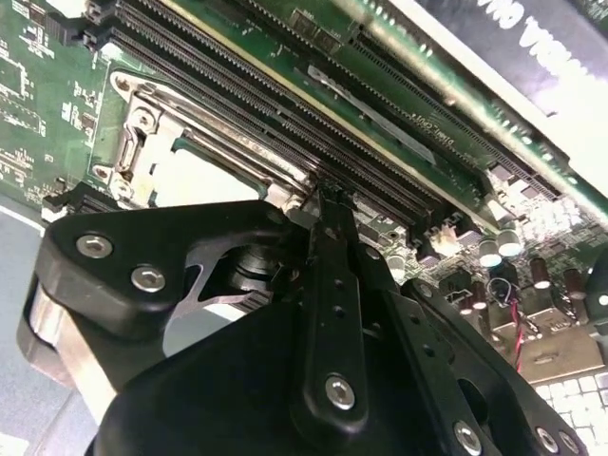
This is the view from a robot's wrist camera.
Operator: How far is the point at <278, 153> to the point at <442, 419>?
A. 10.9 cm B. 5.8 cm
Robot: A
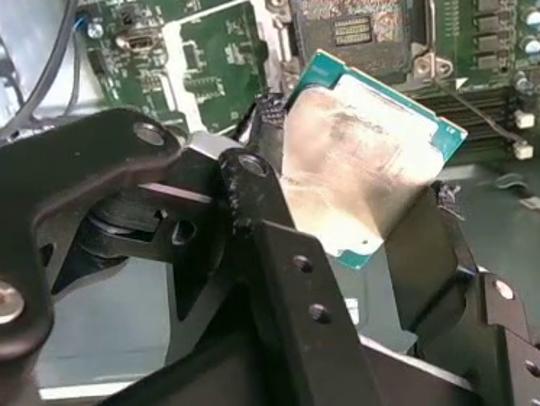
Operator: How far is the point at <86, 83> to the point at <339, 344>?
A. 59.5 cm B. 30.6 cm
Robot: B
